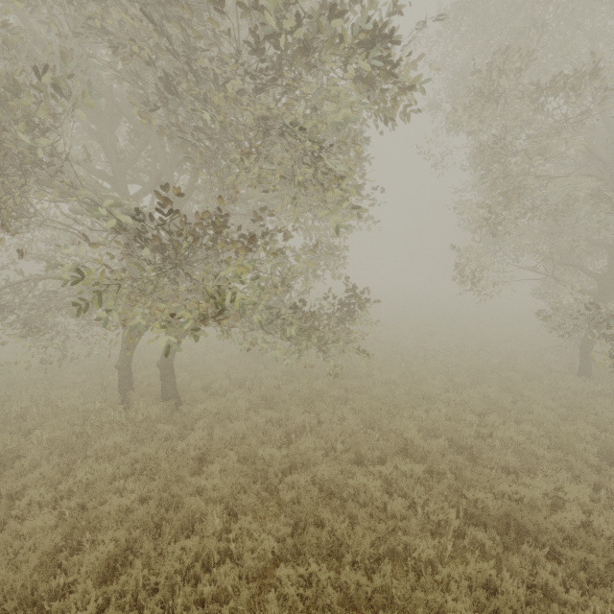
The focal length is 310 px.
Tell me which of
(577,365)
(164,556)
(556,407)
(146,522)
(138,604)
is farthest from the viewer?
(577,365)

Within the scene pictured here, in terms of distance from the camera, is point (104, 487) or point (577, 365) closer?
point (104, 487)

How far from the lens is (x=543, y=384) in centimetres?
1223

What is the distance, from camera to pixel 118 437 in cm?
734

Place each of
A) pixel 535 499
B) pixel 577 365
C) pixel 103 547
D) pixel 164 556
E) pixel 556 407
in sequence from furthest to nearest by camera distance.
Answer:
pixel 577 365 → pixel 556 407 → pixel 535 499 → pixel 164 556 → pixel 103 547

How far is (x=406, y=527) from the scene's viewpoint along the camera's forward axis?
5.46m

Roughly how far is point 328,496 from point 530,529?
3599 millimetres

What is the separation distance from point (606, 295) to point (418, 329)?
916cm

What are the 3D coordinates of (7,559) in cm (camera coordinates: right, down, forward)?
(-468, 394, 479)

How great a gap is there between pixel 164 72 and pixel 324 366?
35.1 feet

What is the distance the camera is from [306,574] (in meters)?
4.46

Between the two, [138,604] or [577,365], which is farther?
[577,365]

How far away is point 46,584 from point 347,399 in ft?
26.6

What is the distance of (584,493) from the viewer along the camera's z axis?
6.10 meters

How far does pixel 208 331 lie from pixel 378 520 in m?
13.7

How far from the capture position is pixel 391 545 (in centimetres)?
522

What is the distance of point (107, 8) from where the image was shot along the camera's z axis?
5637 mm

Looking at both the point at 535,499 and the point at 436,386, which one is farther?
the point at 436,386

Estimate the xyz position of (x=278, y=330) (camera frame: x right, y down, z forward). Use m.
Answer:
(-0.79, 0.65, 8.54)

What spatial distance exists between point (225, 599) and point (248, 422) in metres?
4.18

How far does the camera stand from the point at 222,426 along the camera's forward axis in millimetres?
8359

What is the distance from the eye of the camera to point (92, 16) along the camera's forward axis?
192 inches
